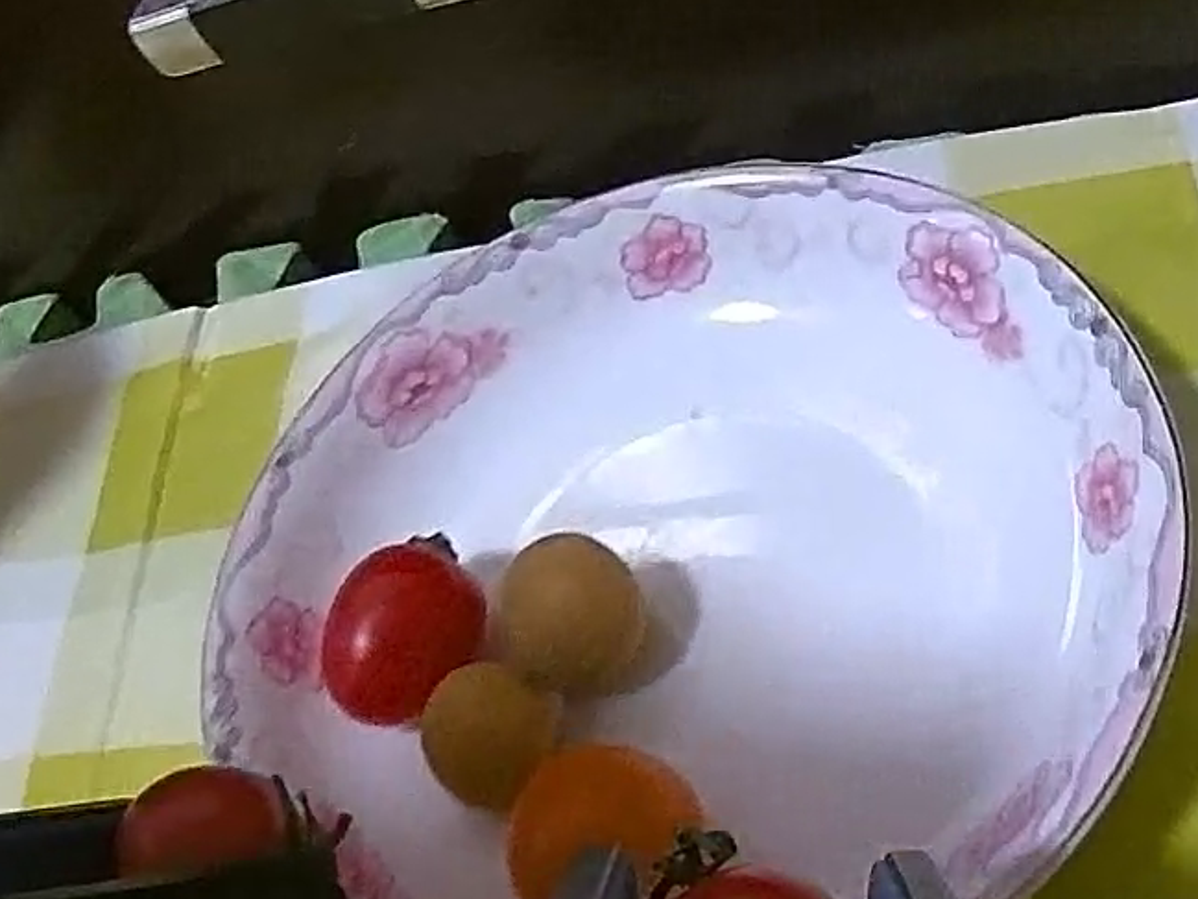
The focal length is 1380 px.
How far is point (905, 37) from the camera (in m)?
0.298
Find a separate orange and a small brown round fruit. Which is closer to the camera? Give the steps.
Separate orange: at (600, 792), depth ≈ 21.2 cm
Small brown round fruit: at (488, 726), depth ≈ 23.7 cm
Compare the depths: 21.2 < 23.7
Answer: separate orange
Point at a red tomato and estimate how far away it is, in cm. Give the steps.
Pixel: (407, 617)
Opposite edges: (332, 697), (460, 565)
Size in the image = √((460 - 332)² + (697 - 565)²) = 184 px
Physical size ≈ 3.5 cm
Depth = focal length × physical size / size in the image = 1380 × 3.5 / 184 = 26.2 cm
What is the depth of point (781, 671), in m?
0.249
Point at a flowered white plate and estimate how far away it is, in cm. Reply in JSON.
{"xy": [877, 458], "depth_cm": 26.6}
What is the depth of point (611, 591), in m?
0.244
